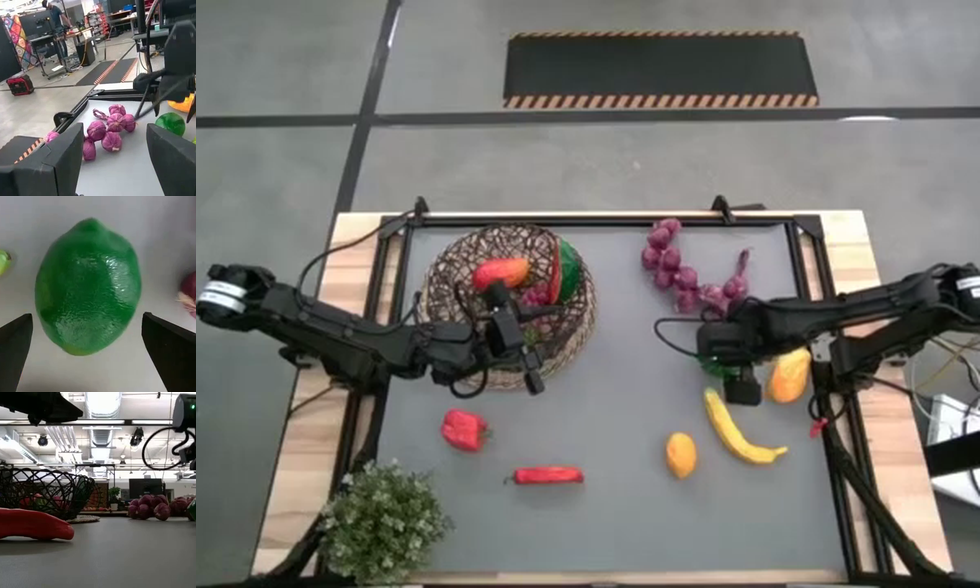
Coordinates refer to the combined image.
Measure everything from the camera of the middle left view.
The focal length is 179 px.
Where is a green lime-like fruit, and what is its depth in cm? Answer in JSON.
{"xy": [87, 286], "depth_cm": 9.1}
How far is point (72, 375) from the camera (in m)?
0.172
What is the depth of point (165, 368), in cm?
8.3
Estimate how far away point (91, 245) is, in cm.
9.0
